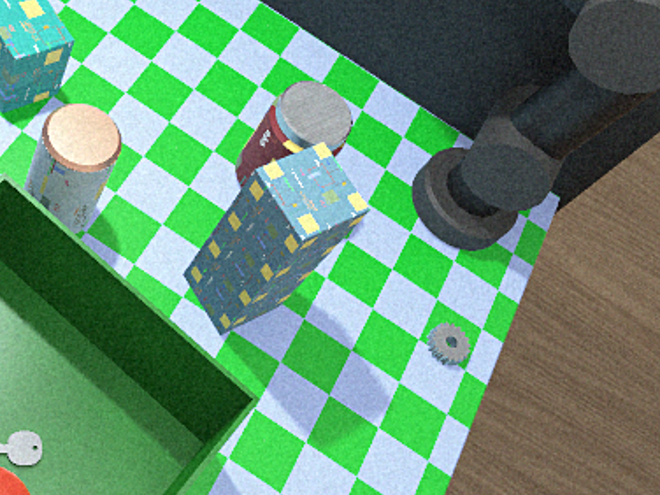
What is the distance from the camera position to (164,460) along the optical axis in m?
0.804

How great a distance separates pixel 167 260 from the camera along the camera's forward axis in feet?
2.932

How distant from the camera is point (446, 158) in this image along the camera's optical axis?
1.047 metres

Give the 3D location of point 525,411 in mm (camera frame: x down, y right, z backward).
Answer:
(325, 380, -2057)

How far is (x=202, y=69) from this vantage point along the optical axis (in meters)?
1.014

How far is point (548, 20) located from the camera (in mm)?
979

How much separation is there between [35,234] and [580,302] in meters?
1.685

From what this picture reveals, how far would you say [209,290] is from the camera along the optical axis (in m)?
0.865

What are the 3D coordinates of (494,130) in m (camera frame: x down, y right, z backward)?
(-0.108, 0.148, -0.943)

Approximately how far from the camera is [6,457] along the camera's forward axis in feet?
2.456

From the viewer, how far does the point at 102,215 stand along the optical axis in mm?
886

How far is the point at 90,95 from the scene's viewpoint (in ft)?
3.085

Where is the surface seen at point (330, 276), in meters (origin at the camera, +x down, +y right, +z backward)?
(0.028, 0.000, -0.962)
